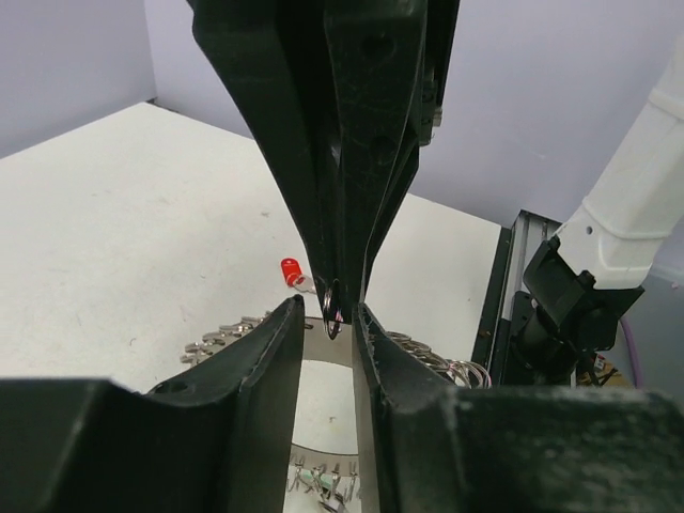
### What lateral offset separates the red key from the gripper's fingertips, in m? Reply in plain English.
From here, 0.058 metres left.

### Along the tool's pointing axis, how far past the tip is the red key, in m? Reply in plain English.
0.236 metres forward.

